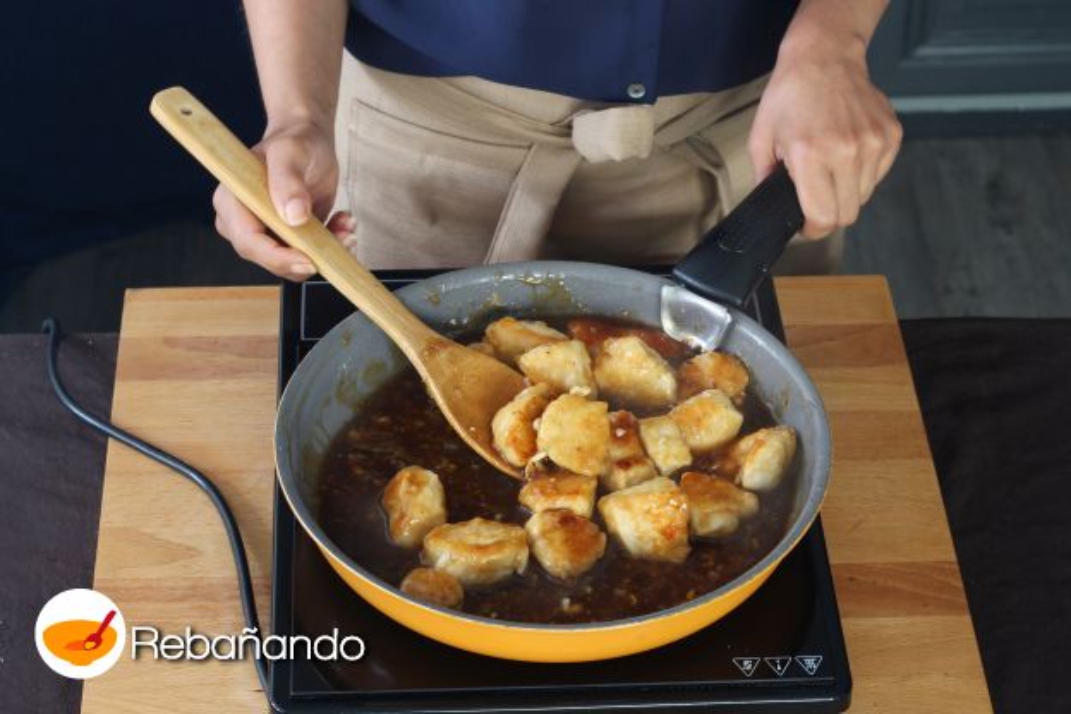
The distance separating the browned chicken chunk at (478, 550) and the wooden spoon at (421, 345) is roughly 5 inches.
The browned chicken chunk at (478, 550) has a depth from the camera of 40 inches.
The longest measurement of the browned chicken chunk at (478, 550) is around 2 inches.
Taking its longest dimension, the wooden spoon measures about 10 inches.
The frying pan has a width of 10 inches.
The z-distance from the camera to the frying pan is 46 inches.
